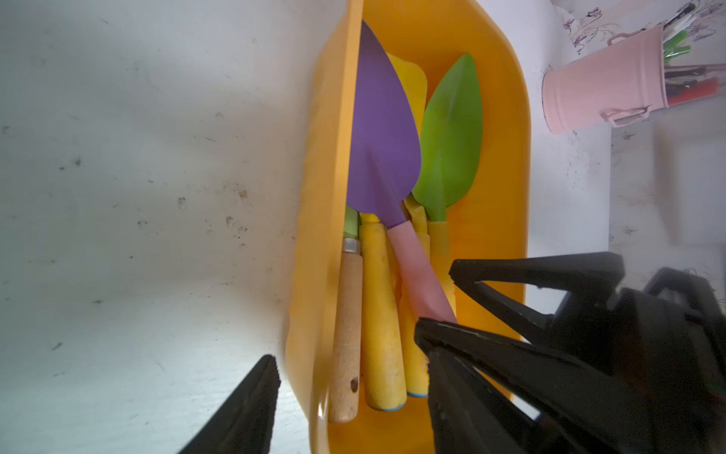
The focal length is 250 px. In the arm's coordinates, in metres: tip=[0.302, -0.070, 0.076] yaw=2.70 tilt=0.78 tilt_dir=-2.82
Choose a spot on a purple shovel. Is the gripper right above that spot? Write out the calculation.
Purple shovel: pixel (384, 171)
Spot straight below the gripper: (291, 318)
Offset right in the picture ≈ 0.049 m
Offset up in the picture ≈ 0.084 m
Picture right, in the arm's axes = (cos(yaw), sin(yaw)) = (cos(2.70), sin(2.70)) = (-0.904, 0.427)
Picture up, in the arm's axes = (-sin(yaw), cos(yaw)) = (-0.427, -0.904)
Move = offset right · picture right + offset up · picture up = 0.049 · (-0.904, 0.427) + 0.084 · (-0.427, -0.904) = (-0.080, -0.055) m
New position = tip + move = (0.302, -0.070) + (-0.080, -0.055) = (0.222, -0.125) m
Length of the move = √((-0.080)² + (-0.055)²) = 0.097 m
Lined up (within 0.02 m)? 0.097 ≥ 0.02, so no
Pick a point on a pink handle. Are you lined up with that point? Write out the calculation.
Pink handle: pixel (429, 303)
Spot straight below the gripper: (291, 318)
Offset right in the picture ≈ 0.068 m
Offset up in the picture ≈ 0.007 m
Picture right, in the arm's axes = (cos(yaw), sin(yaw)) = (cos(2.70), sin(2.70)) = (-0.904, 0.427)
Picture up, in the arm's axes = (-sin(yaw), cos(yaw)) = (-0.427, -0.904)
Move = offset right · picture right + offset up · picture up = 0.068 · (-0.904, 0.427) + 0.007 · (-0.427, -0.904) = (-0.064, 0.023) m
New position = tip + move = (0.302, -0.070) + (-0.064, 0.023) = (0.238, -0.047) m
Length of the move = √((-0.064)² + 0.023²) = 0.068 m
Lined up (within 0.02 m)? 0.068 ≥ 0.02, so no
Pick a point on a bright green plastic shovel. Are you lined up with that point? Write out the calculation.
Bright green plastic shovel: pixel (452, 115)
Spot straight below the gripper: (291, 318)
Offset right in the picture ≈ 0.108 m
Offset up in the picture ≈ 0.129 m
Picture right, in the arm's axes = (cos(yaw), sin(yaw)) = (cos(2.70), sin(2.70)) = (-0.904, 0.427)
Picture up, in the arm's axes = (-sin(yaw), cos(yaw)) = (-0.427, -0.904)
Move = offset right · picture right + offset up · picture up = 0.108 · (-0.904, 0.427) + 0.129 · (-0.427, -0.904) = (-0.153, -0.071) m
New position = tip + move = (0.302, -0.070) + (-0.153, -0.071) = (0.149, -0.141) m
Length of the move = √((-0.153)² + (-0.071)²) = 0.169 m
Lined up (within 0.02 m)? 0.169 ≥ 0.02, so no
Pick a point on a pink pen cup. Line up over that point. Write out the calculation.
Pink pen cup: pixel (611, 86)
Spot straight below the gripper: (291, 318)
Offset right in the picture ≈ 0.386 m
Offset up in the picture ≈ 0.221 m
Picture right, in the arm's axes = (cos(yaw), sin(yaw)) = (cos(2.70), sin(2.70)) = (-0.904, 0.427)
Picture up, in the arm's axes = (-sin(yaw), cos(yaw)) = (-0.427, -0.904)
Move = offset right · picture right + offset up · picture up = 0.386 · (-0.904, 0.427) + 0.221 · (-0.427, -0.904) = (-0.443, -0.035) m
New position = tip + move = (0.302, -0.070) + (-0.443, -0.035) = (-0.141, -0.105) m
Length of the move = √((-0.443)² + (-0.035)²) = 0.444 m
Already lined up (within 0.02 m)? 0.444 ≥ 0.02, so no
